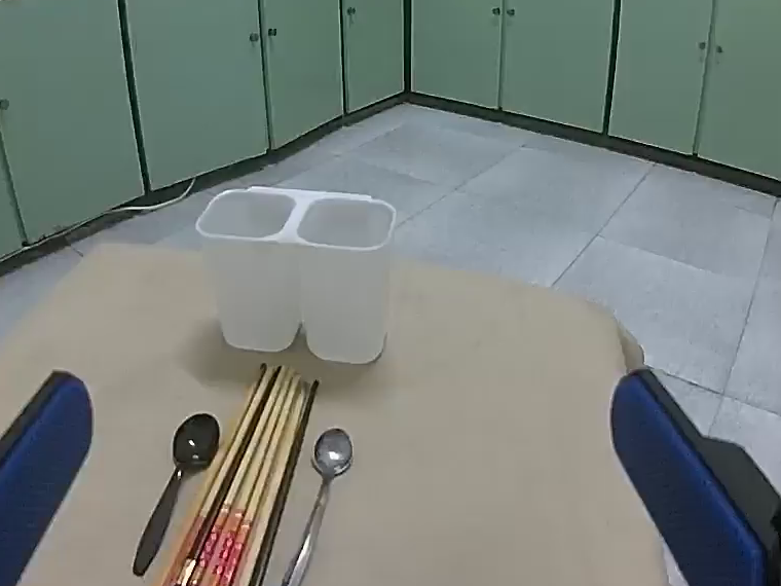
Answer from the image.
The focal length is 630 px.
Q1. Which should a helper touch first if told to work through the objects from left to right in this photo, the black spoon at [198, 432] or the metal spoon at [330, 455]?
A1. The black spoon.

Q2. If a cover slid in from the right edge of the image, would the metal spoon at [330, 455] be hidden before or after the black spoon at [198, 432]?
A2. Before.

